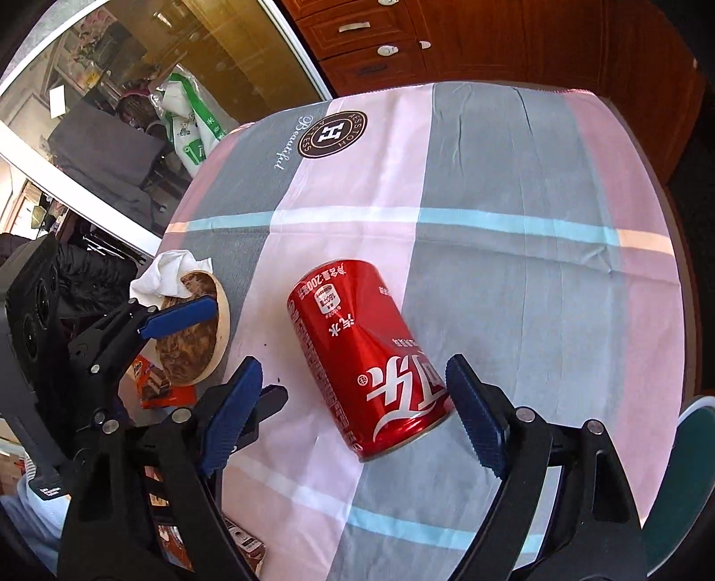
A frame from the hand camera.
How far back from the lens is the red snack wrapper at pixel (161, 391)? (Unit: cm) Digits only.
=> 19.9
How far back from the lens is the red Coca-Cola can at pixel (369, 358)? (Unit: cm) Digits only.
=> 10.9
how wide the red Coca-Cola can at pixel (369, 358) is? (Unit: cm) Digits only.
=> 4.9
